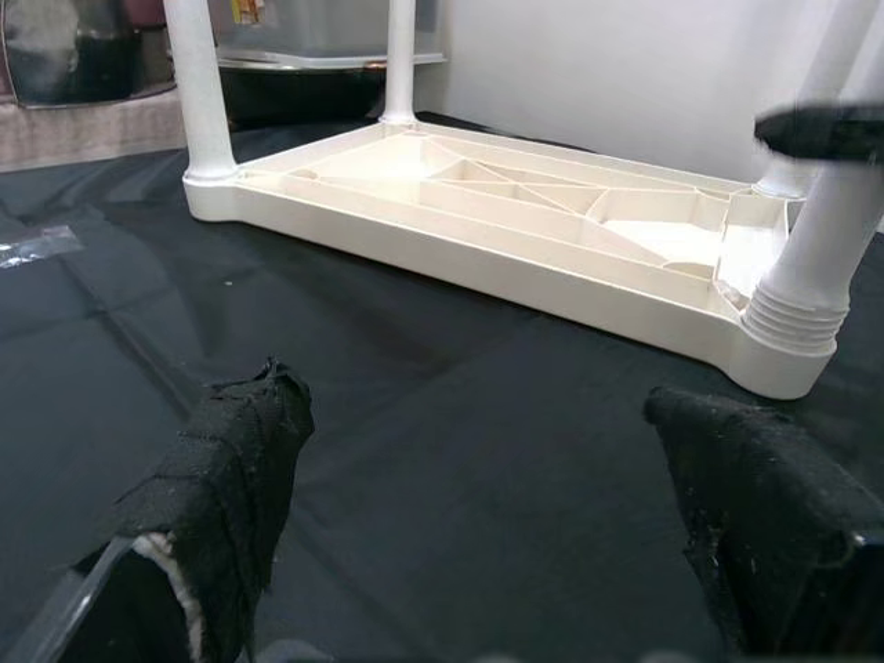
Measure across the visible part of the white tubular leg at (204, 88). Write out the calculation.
True span ≈ 3.1 cm
Opposite edges: (179, 92), (220, 87)
Apparent span = √((220 - 179)² + (92 - 87)²) = 41 px
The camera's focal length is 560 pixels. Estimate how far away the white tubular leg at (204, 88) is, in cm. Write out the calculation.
Distance from the camera = focal length · true span / apparent span = 560 · 3.1 / 41 = 42.3 cm
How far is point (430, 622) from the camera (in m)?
0.179
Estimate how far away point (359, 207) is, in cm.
44.3
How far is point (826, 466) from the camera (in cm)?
6.9
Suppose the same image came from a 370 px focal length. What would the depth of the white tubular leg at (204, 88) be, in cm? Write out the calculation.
Distance from the camera = focal length · true span / apparent span = 370 · 3.1 / 41 = 28.0 cm
